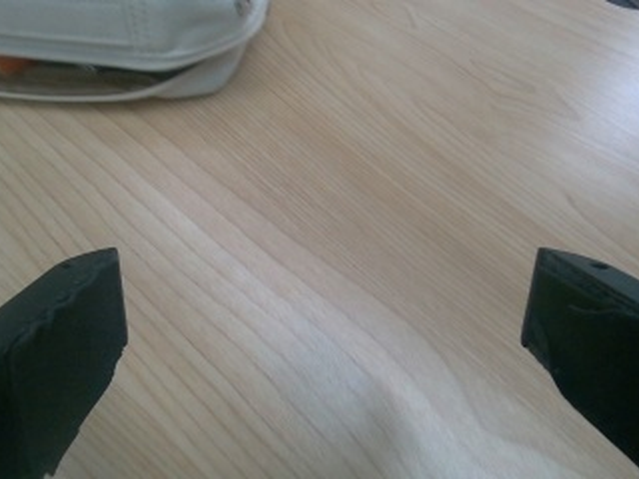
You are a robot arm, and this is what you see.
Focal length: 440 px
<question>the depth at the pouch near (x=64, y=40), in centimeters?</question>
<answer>About 16.9 centimeters.</answer>
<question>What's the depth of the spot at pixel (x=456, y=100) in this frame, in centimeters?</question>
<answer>About 22.5 centimeters.</answer>
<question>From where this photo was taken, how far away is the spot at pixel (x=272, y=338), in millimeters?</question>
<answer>About 156 millimeters.</answer>
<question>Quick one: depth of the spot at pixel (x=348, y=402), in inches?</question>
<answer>About 5.8 inches.</answer>
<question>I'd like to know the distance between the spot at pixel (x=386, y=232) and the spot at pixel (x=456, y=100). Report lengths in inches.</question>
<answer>About 3.5 inches.</answer>
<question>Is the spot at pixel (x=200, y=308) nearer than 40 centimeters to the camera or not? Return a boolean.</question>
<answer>True</answer>
